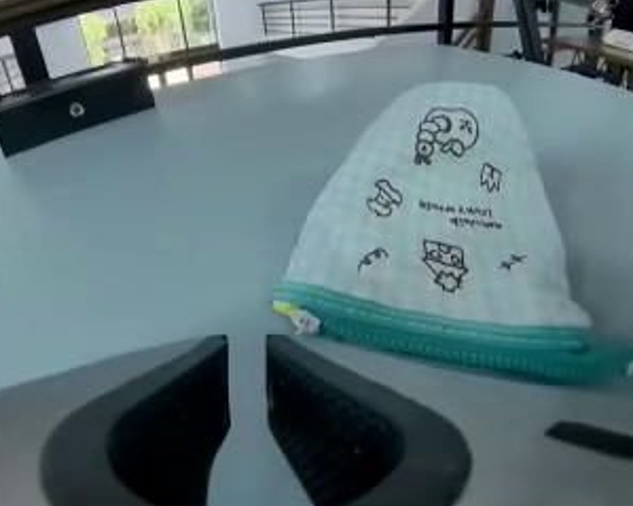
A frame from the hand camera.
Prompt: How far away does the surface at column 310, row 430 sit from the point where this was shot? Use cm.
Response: approx. 9.1 centimetres

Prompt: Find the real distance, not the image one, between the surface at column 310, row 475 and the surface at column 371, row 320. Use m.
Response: approx. 0.079 metres

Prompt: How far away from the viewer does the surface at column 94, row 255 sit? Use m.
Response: approx. 0.192 metres

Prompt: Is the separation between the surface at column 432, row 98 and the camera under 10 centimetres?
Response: no

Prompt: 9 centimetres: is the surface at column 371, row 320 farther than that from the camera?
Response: yes

